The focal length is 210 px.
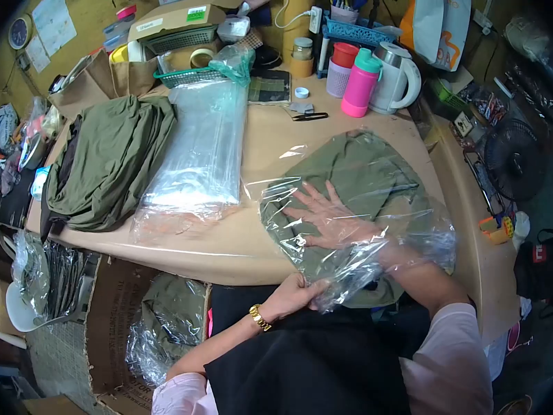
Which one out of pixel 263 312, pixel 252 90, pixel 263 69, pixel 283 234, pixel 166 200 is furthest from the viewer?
pixel 263 69

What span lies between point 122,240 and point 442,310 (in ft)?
1.950

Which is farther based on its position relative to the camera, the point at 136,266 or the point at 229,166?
the point at 136,266

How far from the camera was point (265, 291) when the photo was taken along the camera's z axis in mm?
417

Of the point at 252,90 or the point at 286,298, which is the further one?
the point at 252,90

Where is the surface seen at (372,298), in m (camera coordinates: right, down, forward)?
(0.174, 0.162, 0.330)

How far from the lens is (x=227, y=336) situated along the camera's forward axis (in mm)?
297

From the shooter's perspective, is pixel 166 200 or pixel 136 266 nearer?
pixel 166 200

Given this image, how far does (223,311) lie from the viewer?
1.377ft

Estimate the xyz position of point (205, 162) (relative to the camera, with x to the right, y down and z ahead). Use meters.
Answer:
(-0.159, -0.102, 0.455)

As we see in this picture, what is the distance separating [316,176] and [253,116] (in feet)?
0.832

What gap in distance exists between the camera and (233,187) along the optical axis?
43.1cm

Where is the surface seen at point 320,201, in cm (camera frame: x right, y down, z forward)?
(8.7, -1.3, 41.7)

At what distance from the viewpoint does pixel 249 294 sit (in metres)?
0.421

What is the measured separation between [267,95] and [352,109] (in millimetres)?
250

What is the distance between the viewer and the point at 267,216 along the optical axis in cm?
38.9

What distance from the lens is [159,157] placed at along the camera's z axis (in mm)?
435

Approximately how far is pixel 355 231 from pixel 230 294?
29.4cm

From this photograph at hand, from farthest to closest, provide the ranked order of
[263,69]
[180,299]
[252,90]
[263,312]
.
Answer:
[180,299]
[263,69]
[252,90]
[263,312]

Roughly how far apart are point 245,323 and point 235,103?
1.724 feet

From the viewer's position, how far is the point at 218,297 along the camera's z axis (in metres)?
0.437

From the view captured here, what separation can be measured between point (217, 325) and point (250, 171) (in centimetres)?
35.2

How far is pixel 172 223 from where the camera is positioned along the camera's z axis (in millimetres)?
392
